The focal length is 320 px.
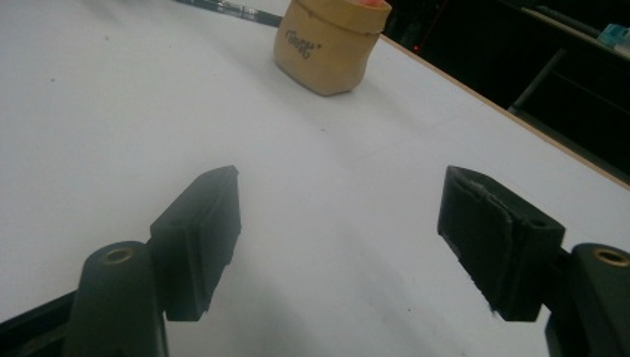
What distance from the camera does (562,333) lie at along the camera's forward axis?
0.205 feet

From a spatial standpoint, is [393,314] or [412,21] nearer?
[393,314]

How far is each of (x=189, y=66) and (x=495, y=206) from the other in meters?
0.24

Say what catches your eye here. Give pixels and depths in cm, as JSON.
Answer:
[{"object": "cup", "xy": [330, 46], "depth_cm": 24.9}]

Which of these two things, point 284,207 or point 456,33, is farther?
point 456,33

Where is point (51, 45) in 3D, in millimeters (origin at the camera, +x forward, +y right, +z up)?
(210, -173, 87)

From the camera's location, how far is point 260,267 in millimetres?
140

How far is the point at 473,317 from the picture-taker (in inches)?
6.10

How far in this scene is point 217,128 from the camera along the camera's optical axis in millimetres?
201

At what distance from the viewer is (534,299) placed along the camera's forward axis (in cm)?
7.2

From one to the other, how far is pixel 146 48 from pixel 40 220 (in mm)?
169

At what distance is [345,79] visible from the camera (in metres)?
0.27

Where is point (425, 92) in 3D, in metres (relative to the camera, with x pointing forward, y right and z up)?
(0.366, 0.126, 0.097)

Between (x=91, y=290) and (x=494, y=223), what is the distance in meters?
0.08

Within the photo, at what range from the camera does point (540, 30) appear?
0.92m

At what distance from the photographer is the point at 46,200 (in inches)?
5.19

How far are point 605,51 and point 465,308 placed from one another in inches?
41.68
